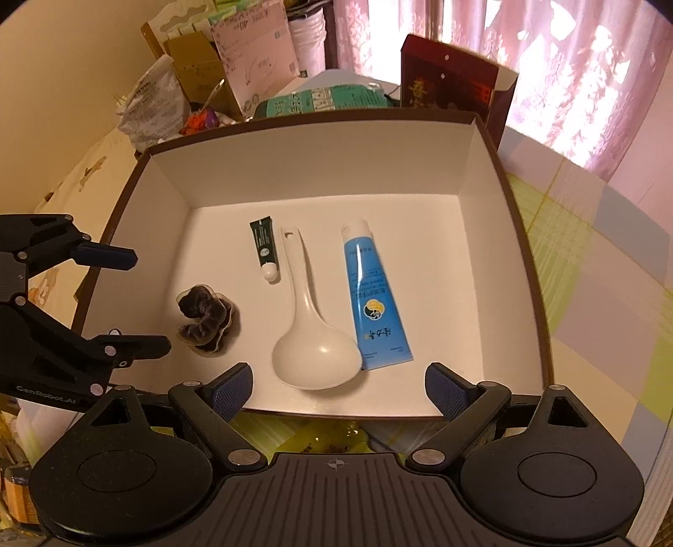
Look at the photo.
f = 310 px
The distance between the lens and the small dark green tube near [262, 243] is 0.321 m.
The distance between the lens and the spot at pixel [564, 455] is 0.048 m.
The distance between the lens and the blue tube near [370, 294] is 0.276 m.
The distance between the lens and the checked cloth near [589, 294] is 0.257 m.
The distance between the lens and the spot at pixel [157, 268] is 0.306 m.
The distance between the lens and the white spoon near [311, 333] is 0.280 m.
